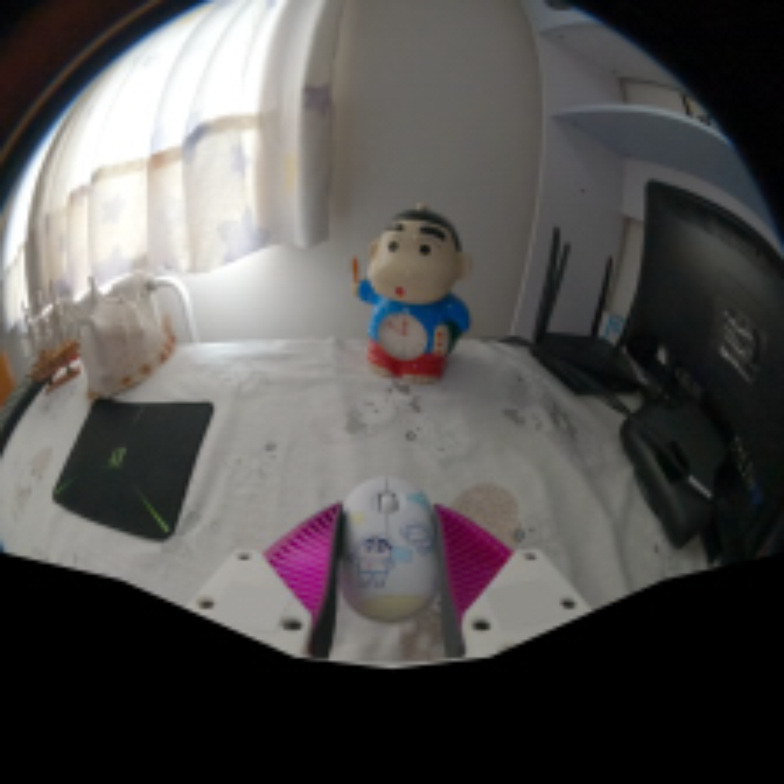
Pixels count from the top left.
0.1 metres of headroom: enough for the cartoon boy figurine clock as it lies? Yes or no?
No.
